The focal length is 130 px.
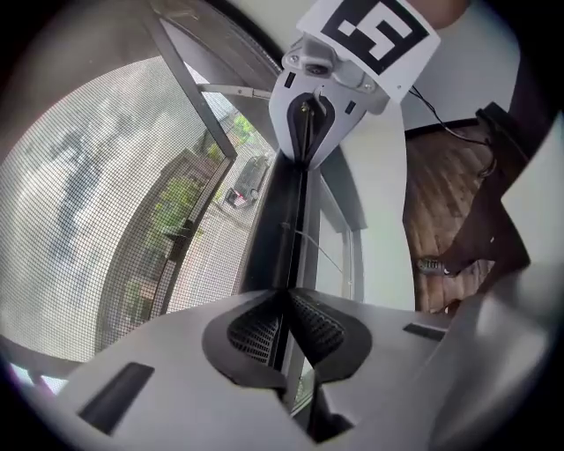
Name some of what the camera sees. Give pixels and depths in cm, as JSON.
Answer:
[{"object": "dark pull bar", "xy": [281, 220], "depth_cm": 13.0}]

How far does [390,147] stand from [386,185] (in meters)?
0.21

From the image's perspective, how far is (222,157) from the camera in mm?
454

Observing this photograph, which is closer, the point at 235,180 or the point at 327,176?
the point at 235,180

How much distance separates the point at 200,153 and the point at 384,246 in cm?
111.8

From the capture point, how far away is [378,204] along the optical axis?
0.66 m

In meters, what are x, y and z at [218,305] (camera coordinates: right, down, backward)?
(-0.038, 0.049, -0.070)

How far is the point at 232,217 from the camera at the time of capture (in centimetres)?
45.9

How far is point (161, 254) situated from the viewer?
10.64 inches

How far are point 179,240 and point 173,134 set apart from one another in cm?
32.4

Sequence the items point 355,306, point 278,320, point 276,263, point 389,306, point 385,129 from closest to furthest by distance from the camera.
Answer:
point 355,306 < point 278,320 < point 276,263 < point 385,129 < point 389,306

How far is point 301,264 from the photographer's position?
125mm

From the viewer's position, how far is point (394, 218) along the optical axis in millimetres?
712

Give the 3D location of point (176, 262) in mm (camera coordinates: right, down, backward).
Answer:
(-281, 100, -298)

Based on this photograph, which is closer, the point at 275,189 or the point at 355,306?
the point at 355,306

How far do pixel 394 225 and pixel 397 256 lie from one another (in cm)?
21.7

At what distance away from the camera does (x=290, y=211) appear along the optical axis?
136mm

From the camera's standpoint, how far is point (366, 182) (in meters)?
0.57
